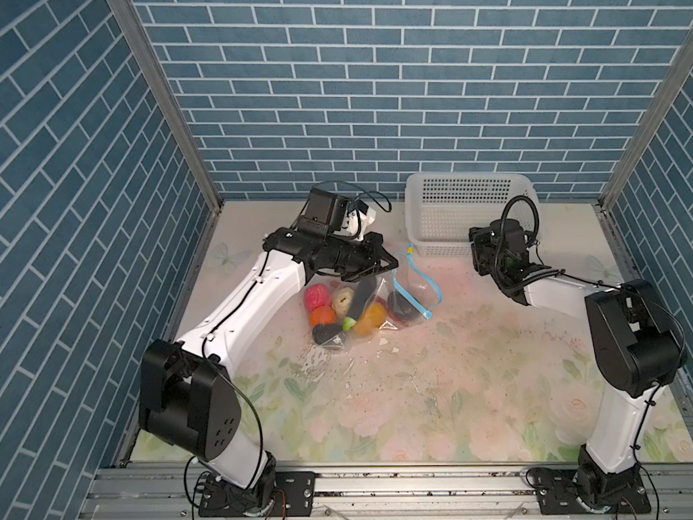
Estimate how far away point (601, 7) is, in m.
0.854
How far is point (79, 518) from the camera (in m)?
0.732
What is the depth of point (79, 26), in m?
0.740
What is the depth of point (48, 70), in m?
0.669
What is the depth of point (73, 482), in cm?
71.6
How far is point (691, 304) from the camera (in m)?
0.928
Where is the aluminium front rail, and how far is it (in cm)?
(114, 495), 76.1 cm
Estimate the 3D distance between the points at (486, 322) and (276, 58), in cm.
78.3
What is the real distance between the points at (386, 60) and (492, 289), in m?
0.606
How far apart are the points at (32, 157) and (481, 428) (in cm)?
91.5
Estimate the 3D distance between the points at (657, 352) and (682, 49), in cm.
75.2
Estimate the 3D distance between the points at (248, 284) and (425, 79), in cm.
67.4
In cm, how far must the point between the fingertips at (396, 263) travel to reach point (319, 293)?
24.7
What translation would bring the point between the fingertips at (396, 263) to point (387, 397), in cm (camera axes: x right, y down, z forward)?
-1.9, 28.7, 6.3
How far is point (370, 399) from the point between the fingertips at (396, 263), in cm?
30.1
